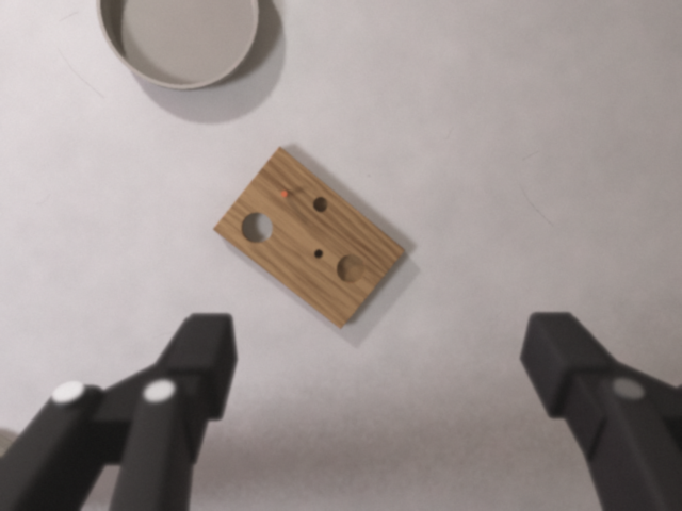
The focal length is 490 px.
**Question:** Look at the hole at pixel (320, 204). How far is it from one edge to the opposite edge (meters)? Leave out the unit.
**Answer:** 0.012

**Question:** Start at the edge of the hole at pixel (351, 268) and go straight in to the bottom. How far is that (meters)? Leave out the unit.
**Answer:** 0.006

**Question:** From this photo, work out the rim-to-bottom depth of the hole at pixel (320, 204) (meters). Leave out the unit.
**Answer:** 0.009

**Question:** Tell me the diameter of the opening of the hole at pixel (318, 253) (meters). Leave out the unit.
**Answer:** 0.008

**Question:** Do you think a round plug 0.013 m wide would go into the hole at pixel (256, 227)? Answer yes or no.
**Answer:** yes

